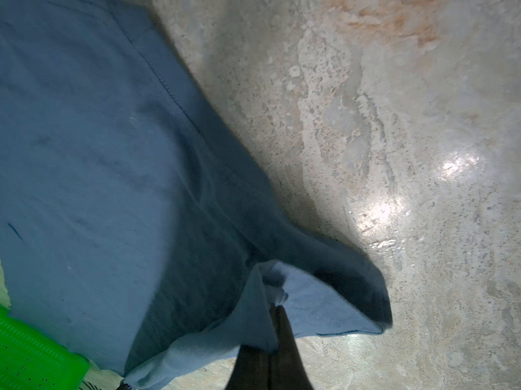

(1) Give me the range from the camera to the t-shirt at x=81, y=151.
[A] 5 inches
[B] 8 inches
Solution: [B] 8 inches
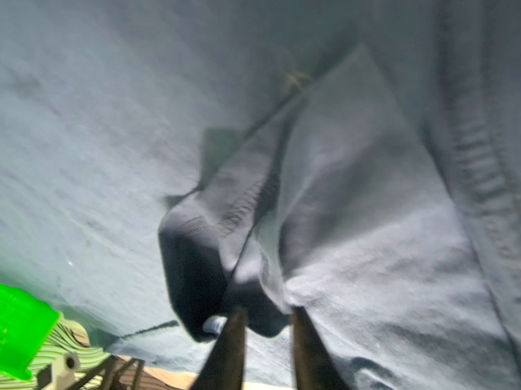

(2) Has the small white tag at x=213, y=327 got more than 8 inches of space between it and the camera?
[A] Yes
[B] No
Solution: [B] No
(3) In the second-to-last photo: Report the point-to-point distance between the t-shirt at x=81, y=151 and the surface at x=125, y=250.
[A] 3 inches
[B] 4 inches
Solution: [B] 4 inches
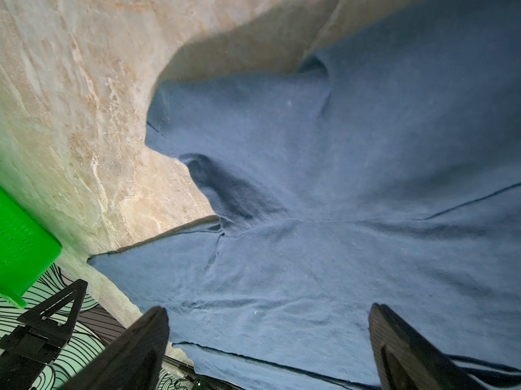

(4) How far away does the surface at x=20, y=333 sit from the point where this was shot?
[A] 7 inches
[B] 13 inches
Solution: [B] 13 inches
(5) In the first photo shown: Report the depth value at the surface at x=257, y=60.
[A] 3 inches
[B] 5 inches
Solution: [B] 5 inches
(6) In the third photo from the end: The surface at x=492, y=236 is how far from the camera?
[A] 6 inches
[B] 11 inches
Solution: [A] 6 inches
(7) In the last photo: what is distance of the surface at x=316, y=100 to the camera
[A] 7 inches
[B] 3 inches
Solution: [B] 3 inches
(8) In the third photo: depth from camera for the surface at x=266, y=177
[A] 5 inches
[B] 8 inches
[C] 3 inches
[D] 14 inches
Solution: [A] 5 inches
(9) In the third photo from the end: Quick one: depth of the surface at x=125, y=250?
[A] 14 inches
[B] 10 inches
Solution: [B] 10 inches
